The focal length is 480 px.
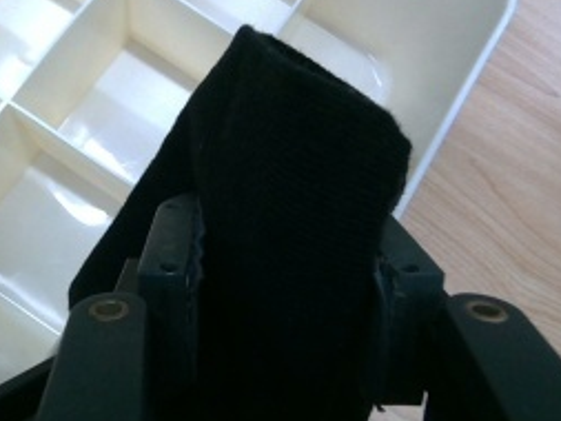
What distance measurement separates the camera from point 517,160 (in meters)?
0.242

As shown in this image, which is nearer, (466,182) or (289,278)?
(289,278)

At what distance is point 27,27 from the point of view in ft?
0.636

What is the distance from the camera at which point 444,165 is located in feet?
0.760

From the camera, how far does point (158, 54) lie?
0.668 feet

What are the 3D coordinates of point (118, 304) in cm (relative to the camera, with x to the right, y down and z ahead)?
(-2.4, 1.4, 6.9)

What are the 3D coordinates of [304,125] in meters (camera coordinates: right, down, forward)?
(0.003, -0.013, 0.073)

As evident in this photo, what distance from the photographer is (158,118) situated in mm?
200

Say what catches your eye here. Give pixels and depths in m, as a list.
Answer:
- folded black cloth (293,211): 0.076 m
- tray (424,47): 0.205 m

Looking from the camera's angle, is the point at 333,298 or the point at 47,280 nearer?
the point at 333,298

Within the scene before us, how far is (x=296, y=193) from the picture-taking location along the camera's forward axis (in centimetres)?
7.5

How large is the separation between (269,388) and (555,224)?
0.670 feet

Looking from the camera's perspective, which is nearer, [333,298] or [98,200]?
[333,298]

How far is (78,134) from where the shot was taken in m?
0.191

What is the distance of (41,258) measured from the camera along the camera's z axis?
179 mm

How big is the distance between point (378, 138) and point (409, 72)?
0.159 metres

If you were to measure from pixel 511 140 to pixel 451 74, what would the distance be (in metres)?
0.092

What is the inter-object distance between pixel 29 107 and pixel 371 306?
5.35 inches
